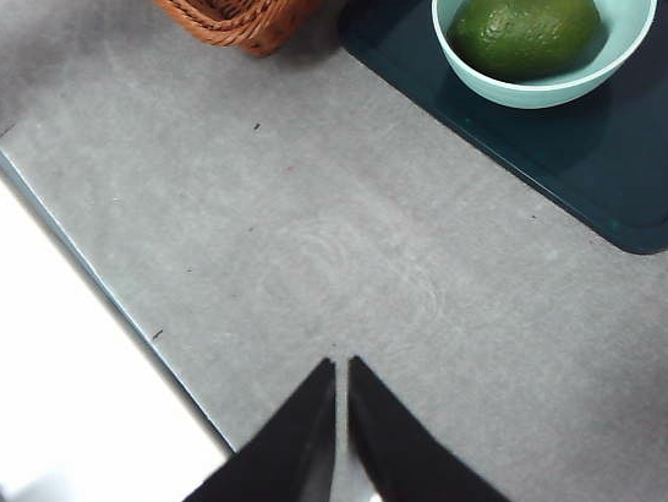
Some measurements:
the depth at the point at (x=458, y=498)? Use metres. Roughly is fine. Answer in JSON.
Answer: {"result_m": 0.07}
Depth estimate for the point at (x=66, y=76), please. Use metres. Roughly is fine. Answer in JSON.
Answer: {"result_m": 0.45}
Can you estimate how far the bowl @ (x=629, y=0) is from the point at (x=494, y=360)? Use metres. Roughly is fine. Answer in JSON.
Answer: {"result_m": 0.22}
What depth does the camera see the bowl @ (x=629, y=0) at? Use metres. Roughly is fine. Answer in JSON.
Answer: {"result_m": 0.31}
